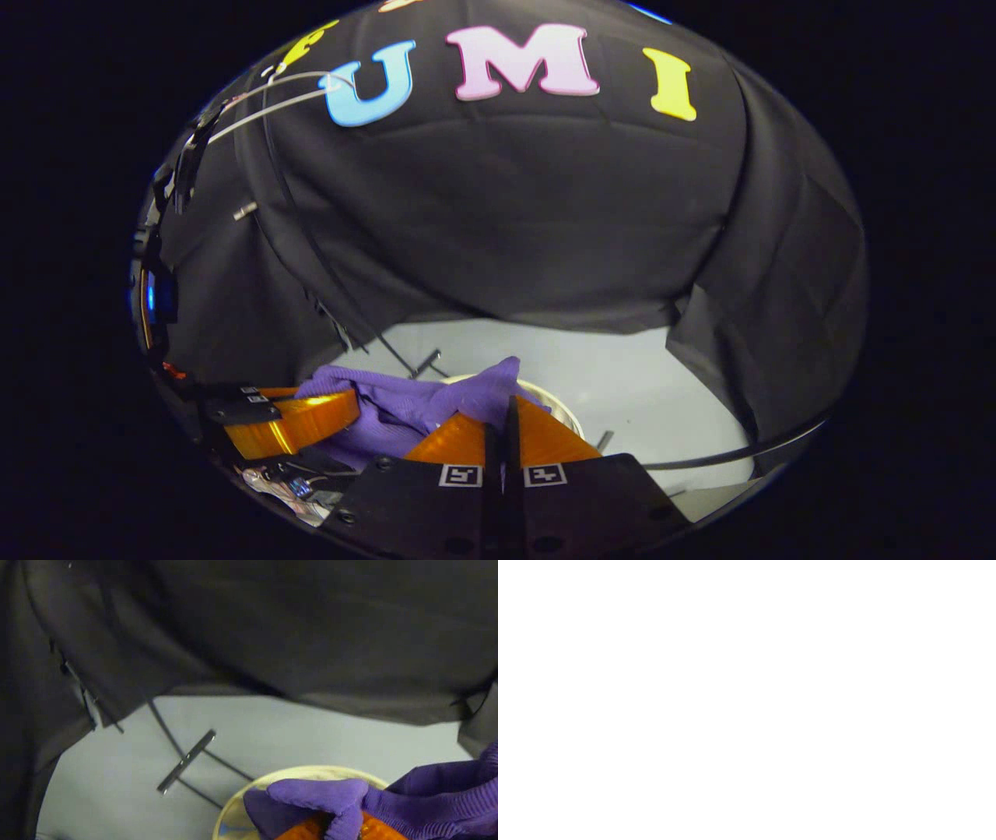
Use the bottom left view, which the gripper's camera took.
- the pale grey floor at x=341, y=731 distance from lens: 40.0 inches
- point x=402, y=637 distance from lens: 26.9 inches
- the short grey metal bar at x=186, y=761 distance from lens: 37.4 inches
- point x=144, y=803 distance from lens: 33.5 inches
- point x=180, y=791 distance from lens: 35.1 inches
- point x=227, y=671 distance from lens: 38.3 inches
